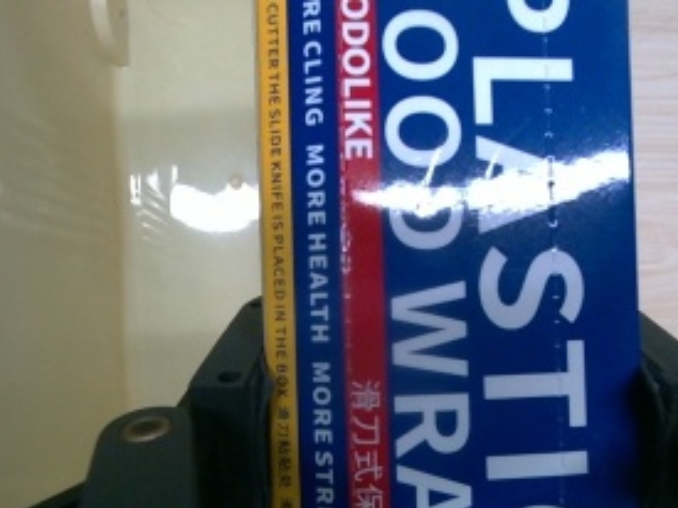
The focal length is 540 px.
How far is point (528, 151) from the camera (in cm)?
8.0
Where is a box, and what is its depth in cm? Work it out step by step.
Pixel: (447, 181)
Edges: (266, 299), (635, 290)
Apparent span = sqrt((635 - 266)^2 + (299 - 290)^2) = 369 px
Physical span: about 5.5 cm
Distance from the camera = focal length * physical span / apparent span = 540 * 5.5 / 369 = 8.0 cm
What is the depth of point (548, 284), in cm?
8.0
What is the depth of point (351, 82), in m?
0.078
